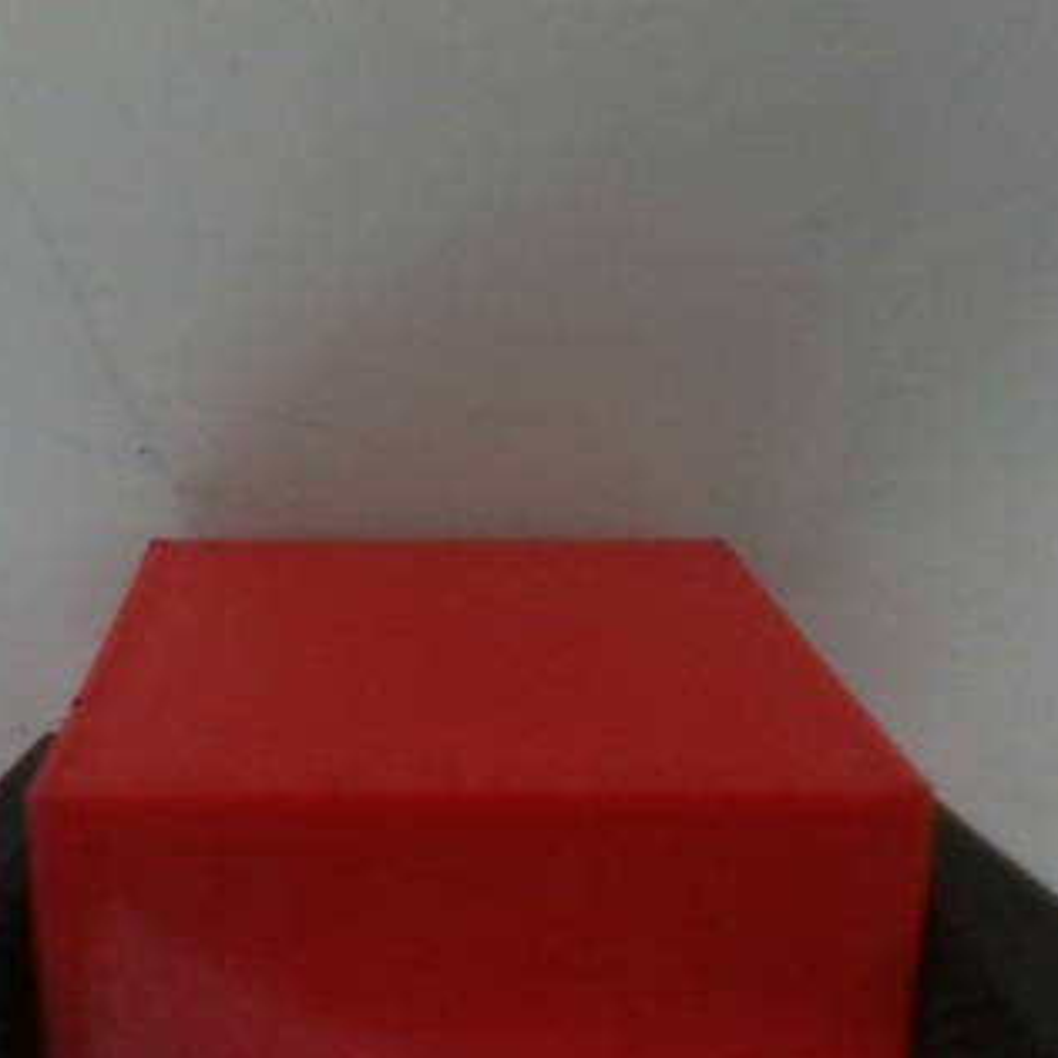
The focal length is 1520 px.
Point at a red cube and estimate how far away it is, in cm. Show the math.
Location: (481, 814)
Opposite edges: (31, 806), (932, 806)
Span in pixels = 932 - 31 = 901 px
True span ≈ 5.2 cm
Depth = focal length * true span / span in pixels = 1520 * 5.2 / 901 = 8.8 cm
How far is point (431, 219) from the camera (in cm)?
13.2
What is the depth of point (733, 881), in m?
0.087
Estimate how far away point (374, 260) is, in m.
0.132
